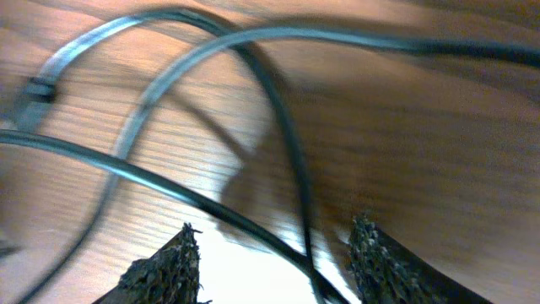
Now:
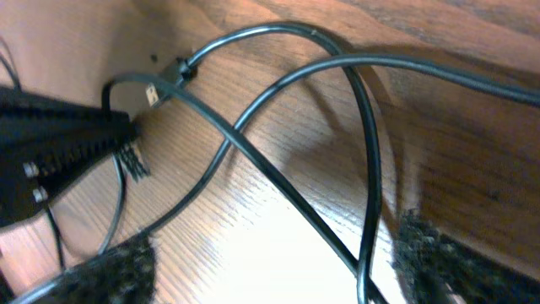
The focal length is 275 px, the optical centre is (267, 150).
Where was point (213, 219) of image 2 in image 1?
[108, 270]
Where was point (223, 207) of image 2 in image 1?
[114, 251]
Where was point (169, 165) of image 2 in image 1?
[36, 226]
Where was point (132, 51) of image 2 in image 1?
out of view
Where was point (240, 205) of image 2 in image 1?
[132, 242]
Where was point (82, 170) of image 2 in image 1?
out of view
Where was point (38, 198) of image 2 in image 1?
out of view
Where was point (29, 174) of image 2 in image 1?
out of view
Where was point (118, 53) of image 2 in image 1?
out of view
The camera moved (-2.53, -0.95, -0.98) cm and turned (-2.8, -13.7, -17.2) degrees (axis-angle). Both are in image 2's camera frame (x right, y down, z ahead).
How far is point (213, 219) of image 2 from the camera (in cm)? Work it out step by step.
In image 1: (108, 270)
Lens distortion: small
With the camera's turn undone = (108, 270) rotated by (2.8, 13.7, 17.2) degrees = (165, 206)
Disparity in x = 165 - 213 = -48 px
Pixels from centre = 165 - 267 = -102 px
Depth = (focal length · move right - pixels from centre · move ahead) / disparity = (275 · (-2.53) - (-102) · (-0.98)) / (-48) = (-695.75 - 99.96) / (-48) = -795.71 / (-48) = 16.6 cm
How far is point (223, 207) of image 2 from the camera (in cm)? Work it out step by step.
In image 1: (114, 251)
Lens distortion: small
With the camera's turn undone = (114, 251) rotated by (2.8, 13.7, 17.2) degrees = (174, 192)
Disparity in x = 174 - 223 = -49 px
Pixels from centre = 174 - 267 = -93 px
Depth = (focal length · move right - pixels from centre · move ahead) / disparity = (275 · (-2.53) - (-93) · (-0.98)) / (-49) = (-695.75 - 91.14) / (-49) = -786.89 / (-49) = 16.1 cm
